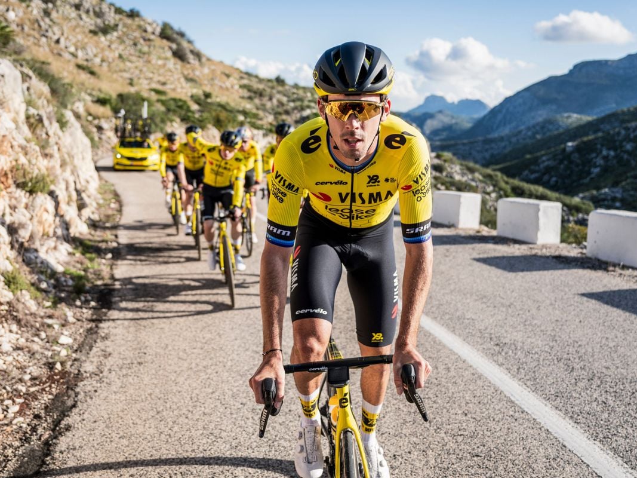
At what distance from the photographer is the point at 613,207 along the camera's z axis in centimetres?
5399

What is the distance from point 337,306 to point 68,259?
14.1 ft

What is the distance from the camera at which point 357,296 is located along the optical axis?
2893 mm

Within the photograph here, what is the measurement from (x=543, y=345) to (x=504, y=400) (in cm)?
137

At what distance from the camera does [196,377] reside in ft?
14.8

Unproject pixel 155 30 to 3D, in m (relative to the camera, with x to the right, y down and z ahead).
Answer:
(-23.29, -29.81, 75.01)

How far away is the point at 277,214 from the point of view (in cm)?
259

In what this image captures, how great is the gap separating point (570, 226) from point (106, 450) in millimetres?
13826

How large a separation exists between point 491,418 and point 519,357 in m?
1.29

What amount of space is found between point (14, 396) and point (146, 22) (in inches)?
3228

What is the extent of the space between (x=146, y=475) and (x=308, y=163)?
2.07 metres

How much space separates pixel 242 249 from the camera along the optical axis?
32.0 ft

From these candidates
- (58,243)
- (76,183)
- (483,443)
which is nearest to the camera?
(483,443)

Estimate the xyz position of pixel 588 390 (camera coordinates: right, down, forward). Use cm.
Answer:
(209, 117, 414)

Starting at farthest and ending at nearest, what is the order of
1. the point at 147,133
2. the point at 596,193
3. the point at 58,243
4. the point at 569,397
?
the point at 596,193
the point at 147,133
the point at 58,243
the point at 569,397

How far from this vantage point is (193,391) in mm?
4262

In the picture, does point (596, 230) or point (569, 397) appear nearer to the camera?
point (569, 397)

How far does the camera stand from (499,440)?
3446mm

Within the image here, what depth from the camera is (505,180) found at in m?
62.2

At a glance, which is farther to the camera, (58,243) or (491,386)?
(58,243)

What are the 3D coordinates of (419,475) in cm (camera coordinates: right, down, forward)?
(58, 136, 307)

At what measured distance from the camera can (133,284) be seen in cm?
748

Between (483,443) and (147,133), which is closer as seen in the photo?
(483,443)
